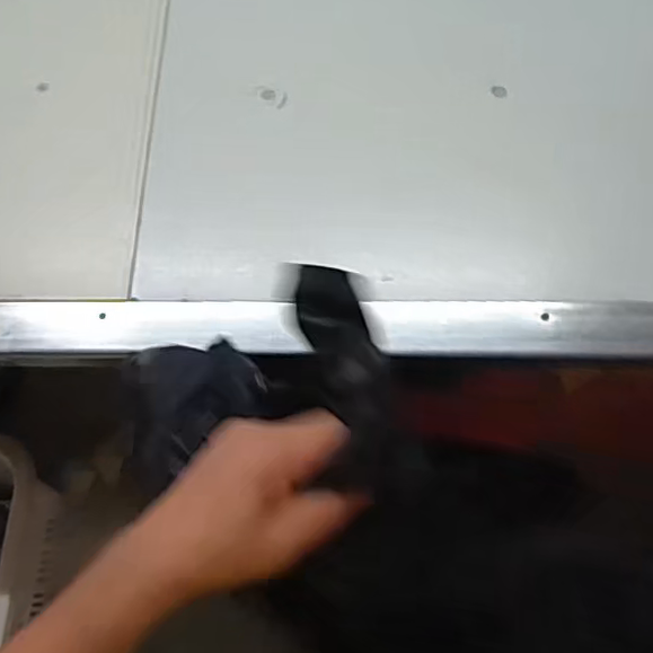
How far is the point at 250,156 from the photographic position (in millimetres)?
700

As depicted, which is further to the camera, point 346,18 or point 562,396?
point 562,396

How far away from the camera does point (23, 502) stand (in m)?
0.97

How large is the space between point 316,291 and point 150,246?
0.31 m

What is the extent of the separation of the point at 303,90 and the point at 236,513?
1.721 feet

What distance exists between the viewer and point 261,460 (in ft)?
1.07

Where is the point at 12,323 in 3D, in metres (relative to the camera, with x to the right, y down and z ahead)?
(-0.289, -0.004, 0.616)

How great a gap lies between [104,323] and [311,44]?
1.251 ft

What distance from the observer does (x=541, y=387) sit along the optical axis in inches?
55.68

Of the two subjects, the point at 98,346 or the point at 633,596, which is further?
the point at 633,596

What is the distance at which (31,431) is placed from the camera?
1444 millimetres

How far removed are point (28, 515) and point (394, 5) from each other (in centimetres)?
84.5

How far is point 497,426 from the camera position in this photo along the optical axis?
1.45 m

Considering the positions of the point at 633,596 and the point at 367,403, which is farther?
the point at 633,596

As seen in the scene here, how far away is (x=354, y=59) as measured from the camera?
2.423 feet

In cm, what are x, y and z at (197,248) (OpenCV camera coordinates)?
(-12.7, -7.7, 65.7)

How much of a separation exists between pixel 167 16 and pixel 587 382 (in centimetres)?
106.1

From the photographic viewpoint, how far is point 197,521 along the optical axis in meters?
0.32

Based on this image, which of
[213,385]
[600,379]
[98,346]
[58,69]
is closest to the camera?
[213,385]

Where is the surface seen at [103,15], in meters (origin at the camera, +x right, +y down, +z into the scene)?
(-0.251, -0.350, 0.731)

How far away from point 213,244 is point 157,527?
0.38m

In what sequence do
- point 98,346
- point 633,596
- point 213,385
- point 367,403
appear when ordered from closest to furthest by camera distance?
point 367,403 < point 213,385 < point 98,346 < point 633,596

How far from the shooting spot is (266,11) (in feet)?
2.44
